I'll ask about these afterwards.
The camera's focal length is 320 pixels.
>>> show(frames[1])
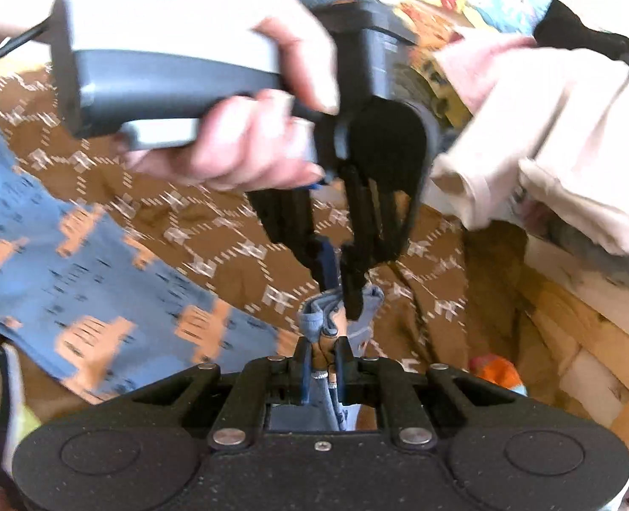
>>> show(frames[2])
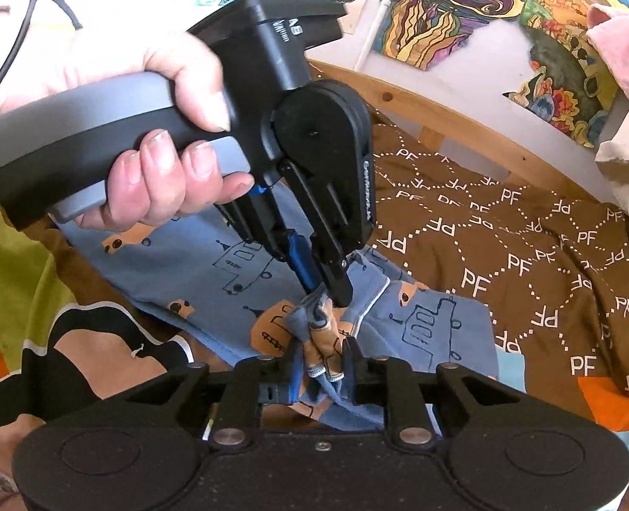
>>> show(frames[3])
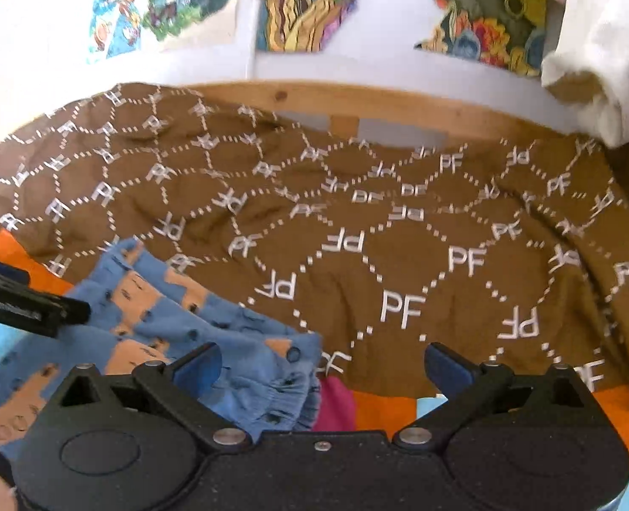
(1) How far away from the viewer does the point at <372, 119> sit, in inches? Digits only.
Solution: 18.3
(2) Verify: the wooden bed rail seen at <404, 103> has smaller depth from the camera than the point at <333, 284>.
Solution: no
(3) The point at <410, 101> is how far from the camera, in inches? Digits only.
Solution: 17.2
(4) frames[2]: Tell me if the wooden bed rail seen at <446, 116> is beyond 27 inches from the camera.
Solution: no
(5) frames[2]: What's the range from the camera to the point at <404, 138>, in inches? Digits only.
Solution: 20.7
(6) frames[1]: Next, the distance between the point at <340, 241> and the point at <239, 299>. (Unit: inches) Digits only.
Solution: 9.5
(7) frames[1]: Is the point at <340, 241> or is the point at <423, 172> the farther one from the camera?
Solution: point at <340, 241>
